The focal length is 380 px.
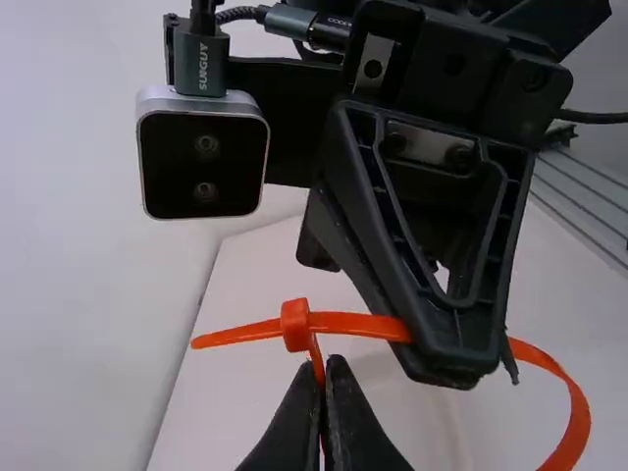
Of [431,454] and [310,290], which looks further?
[310,290]

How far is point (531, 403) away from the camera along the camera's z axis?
40.9 cm

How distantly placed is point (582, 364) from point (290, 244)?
59.1 cm

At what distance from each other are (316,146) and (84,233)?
0.519 meters

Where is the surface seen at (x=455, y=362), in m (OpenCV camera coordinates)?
(0.026, 0.024, 0.074)

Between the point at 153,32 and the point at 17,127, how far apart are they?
371 mm

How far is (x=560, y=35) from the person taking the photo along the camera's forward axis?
17.6 centimetres

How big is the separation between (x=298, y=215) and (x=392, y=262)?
2.969 feet

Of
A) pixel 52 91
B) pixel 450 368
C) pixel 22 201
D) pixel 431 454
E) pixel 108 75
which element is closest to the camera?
pixel 450 368

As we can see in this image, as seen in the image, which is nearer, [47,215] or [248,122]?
[248,122]

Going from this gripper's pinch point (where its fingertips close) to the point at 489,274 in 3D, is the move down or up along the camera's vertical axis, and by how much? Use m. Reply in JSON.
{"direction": "up", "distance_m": 0.026}

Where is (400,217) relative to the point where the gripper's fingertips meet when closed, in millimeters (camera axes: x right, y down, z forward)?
(19, -40, 1)

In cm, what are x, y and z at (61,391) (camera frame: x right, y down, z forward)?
(-29.6, 17.2, 43.0)

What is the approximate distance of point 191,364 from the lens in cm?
63.7

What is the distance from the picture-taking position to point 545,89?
112mm

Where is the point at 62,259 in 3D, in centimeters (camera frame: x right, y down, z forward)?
(-33.7, 2.6, 49.1)

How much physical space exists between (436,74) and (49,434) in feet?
1.643

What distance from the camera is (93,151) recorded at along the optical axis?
621 millimetres

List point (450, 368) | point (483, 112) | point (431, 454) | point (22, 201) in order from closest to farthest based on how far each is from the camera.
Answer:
1. point (450, 368)
2. point (483, 112)
3. point (431, 454)
4. point (22, 201)

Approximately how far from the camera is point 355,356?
49.1 centimetres

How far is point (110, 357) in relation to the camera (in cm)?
51.6

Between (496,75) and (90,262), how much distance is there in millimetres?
573

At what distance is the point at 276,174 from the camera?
15.8 centimetres

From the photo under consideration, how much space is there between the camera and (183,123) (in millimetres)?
118

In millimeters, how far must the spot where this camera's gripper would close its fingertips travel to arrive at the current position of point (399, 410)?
400

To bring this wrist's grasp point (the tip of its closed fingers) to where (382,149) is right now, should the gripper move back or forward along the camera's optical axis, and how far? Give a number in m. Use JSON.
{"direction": "forward", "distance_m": 0.018}

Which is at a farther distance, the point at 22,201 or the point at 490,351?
the point at 22,201
